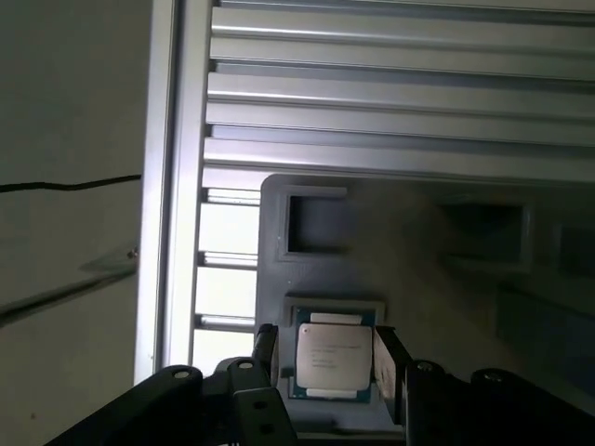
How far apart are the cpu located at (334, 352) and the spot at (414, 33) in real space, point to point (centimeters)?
roughly 19.6 cm
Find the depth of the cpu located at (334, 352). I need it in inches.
Close to 8.2 in.
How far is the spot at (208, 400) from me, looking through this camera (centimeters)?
It's 10.6 cm away.
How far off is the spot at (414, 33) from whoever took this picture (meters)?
Its depth is about 0.221 m.
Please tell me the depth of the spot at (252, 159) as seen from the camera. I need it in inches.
Looks like 8.9 in.
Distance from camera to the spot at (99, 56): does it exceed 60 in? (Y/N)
N.
